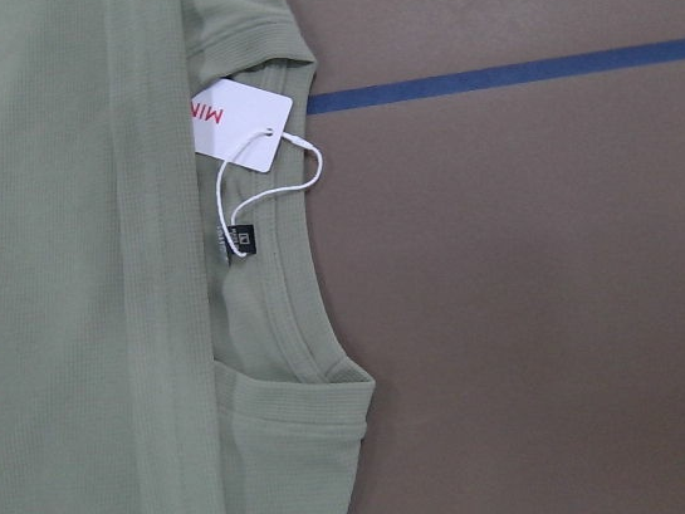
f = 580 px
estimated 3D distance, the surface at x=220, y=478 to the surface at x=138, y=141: 16.8 cm
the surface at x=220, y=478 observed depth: 27.1 cm
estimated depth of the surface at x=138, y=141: 29.2 cm
